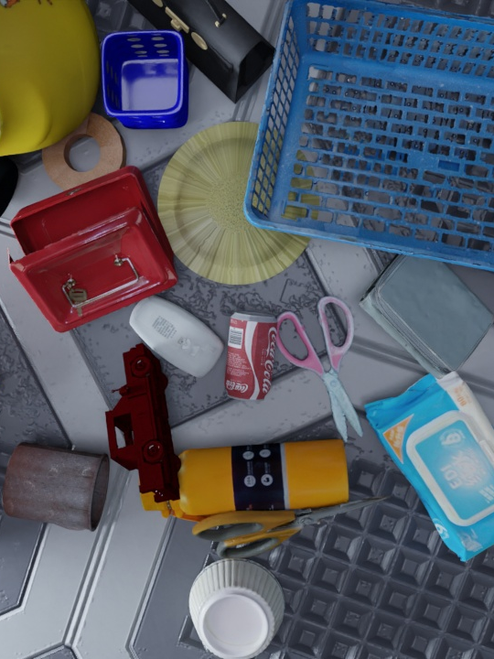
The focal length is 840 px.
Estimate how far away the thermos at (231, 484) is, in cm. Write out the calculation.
Edge pixels: (140, 494), (348, 478)
Actual size across the view ≈ 23.8 cm
Size in the image = sqrt((348 - 140)^2 + (494 - 478)^2) = 209 px
Distance from the camera = focal length * actual size / size in the image = 840 * 23.8 / 209 = 95.7 cm
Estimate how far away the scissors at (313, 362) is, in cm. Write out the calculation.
Edge pixels: (333, 296), (345, 441)
Actual size across the view ≈ 16.8 cm
Size in the image = sqrt((345 - 333)^2 + (441 - 296)^2) = 145 px
Distance from the camera = focal length * actual size / size in the image = 840 * 16.8 / 145 = 97.3 cm
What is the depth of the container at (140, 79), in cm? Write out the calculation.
Edge pixels: (145, 31), (145, 129)
Actual size across the view ≈ 10.6 cm
Size in the image = 129 - 31 = 98 px
Distance from the camera = focal length * actual size / size in the image = 840 * 10.6 / 98 = 90.9 cm
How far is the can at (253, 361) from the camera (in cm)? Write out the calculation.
Edge pixels: (254, 314), (248, 400)
Actual size across the view ≈ 9.8 cm
Size in the image = sqrt((254 - 248)^2 + (400 - 314)^2) = 86 px
Distance from the camera = focal length * actual size / size in the image = 840 * 9.8 / 86 = 95.7 cm
